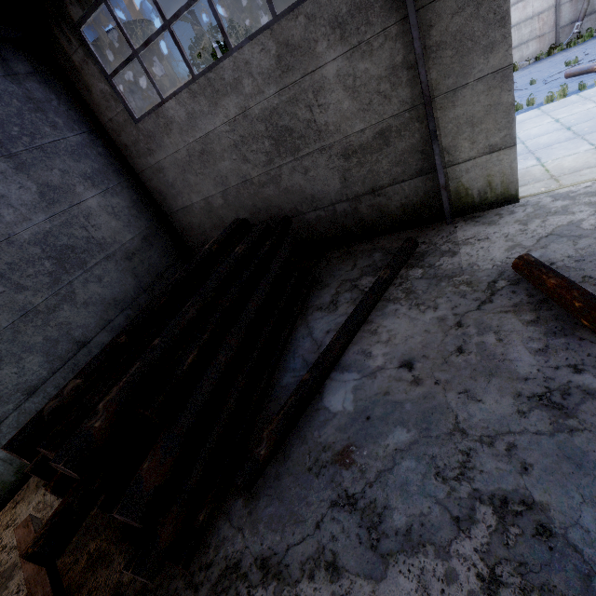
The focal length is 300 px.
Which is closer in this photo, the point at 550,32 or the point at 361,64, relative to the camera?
the point at 361,64

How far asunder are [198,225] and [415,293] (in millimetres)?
6879

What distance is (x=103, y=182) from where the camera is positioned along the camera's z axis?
8.05 m

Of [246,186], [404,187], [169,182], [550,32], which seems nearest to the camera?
[404,187]

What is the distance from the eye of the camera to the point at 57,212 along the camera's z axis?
7008 mm

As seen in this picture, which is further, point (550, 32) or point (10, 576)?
point (550, 32)

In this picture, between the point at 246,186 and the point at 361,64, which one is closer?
the point at 361,64

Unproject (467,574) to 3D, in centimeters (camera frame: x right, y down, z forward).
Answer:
(139, 226, 244)

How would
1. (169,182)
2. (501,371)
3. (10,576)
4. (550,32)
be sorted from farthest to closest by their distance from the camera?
(550,32) → (169,182) → (10,576) → (501,371)

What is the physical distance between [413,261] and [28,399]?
8.41 meters

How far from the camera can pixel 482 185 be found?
6.24m

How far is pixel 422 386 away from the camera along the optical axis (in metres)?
3.91

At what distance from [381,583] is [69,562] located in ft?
14.1

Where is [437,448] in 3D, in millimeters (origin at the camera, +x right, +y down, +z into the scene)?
(1526, 1648, 3266)

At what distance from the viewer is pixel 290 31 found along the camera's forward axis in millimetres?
5590

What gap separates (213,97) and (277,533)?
8.11 metres

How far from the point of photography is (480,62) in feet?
16.7

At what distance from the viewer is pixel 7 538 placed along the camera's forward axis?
16.2ft

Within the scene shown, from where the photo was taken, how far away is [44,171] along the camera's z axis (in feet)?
22.6

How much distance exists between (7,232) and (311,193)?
662 centimetres

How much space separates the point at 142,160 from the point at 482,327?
9.20m

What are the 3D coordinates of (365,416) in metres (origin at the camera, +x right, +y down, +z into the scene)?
(0.89, 1.56, 3.92)

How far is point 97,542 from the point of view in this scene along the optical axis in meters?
4.16
